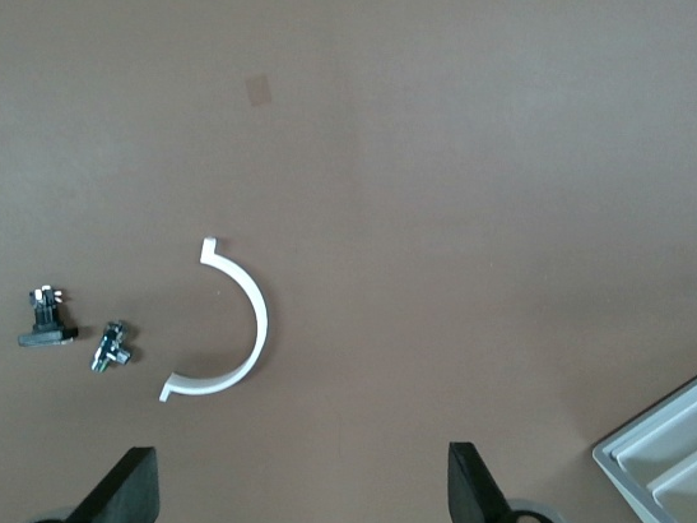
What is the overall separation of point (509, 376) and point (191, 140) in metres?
0.44

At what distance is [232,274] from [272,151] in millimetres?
140

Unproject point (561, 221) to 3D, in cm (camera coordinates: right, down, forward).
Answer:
(23.3, -4.4, 54.6)

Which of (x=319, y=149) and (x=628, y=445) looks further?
(x=628, y=445)

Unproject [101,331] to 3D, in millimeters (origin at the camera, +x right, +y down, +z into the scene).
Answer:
(-283, 80, 555)

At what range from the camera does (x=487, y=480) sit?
0.13m

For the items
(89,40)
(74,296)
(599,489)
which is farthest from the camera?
(599,489)

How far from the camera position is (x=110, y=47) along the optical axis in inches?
20.08

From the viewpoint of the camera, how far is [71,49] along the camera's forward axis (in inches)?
20.05

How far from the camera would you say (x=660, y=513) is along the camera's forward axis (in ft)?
1.56

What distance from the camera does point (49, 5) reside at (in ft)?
1.65

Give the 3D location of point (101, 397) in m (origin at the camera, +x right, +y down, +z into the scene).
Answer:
(-0.291, 0.159, 0.567)

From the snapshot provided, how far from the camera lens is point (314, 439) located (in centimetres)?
58.1

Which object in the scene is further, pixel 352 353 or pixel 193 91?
pixel 352 353

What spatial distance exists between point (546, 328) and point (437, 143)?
242 millimetres

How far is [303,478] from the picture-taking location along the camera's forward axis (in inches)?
23.16

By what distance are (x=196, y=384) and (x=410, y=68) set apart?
0.42 meters

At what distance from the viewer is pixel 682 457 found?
21.54 inches

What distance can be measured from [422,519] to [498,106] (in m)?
0.49

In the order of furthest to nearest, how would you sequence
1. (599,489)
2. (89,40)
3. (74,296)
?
(599,489) > (74,296) > (89,40)

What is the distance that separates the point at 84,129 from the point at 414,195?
36.2 centimetres

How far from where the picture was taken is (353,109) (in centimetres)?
52.4
